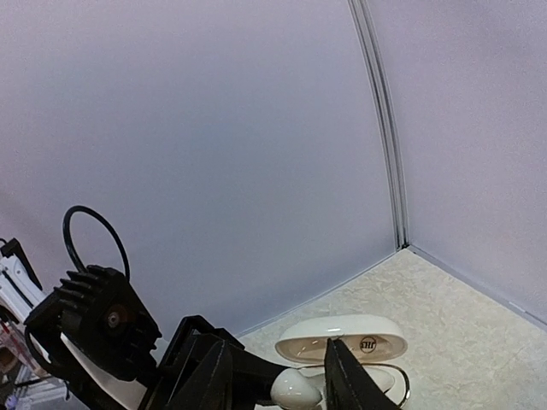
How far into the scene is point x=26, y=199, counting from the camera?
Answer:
17.3in
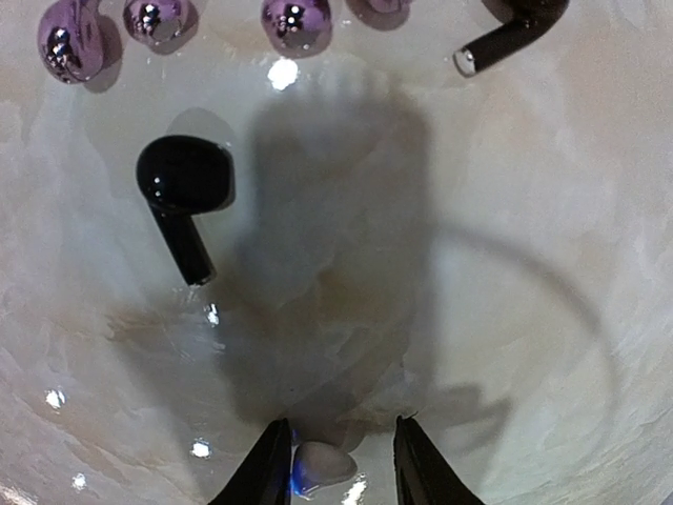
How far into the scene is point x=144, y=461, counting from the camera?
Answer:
3.8in
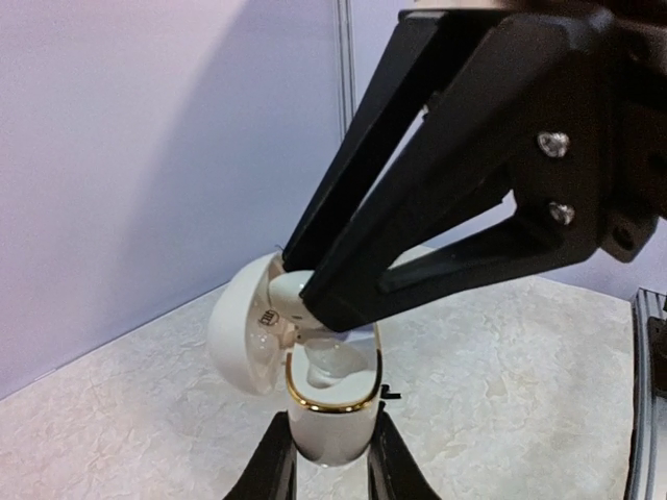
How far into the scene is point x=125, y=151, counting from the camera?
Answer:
18.9in
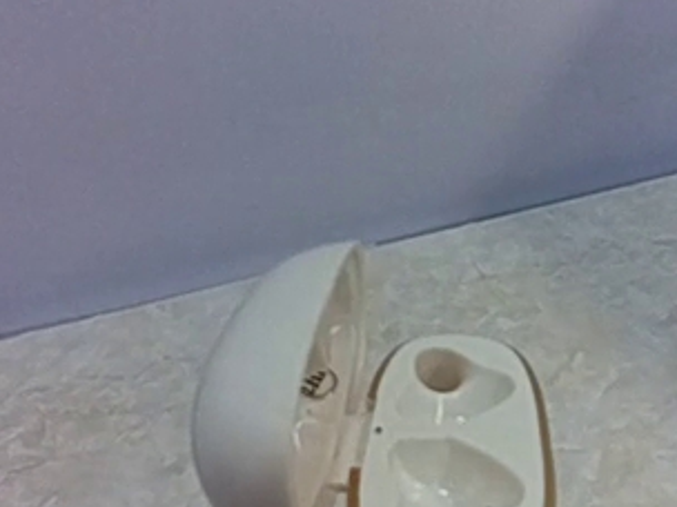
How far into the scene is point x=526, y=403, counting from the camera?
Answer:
3.8in
